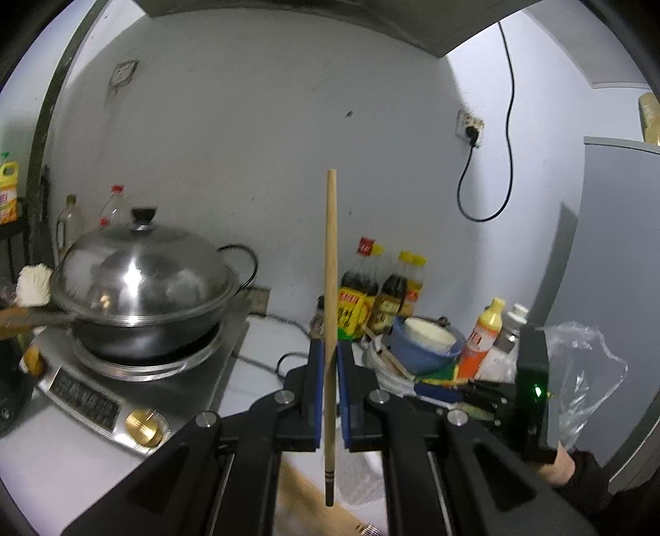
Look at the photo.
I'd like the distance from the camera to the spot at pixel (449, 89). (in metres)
0.487 metres
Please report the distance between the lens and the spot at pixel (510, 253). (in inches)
26.4 inches
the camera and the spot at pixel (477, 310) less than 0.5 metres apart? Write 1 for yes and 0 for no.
0
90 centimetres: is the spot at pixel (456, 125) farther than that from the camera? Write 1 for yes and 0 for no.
0
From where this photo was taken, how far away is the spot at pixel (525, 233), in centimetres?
65.5 centimetres
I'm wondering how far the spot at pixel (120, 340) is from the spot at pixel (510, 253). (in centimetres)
96.9 centimetres
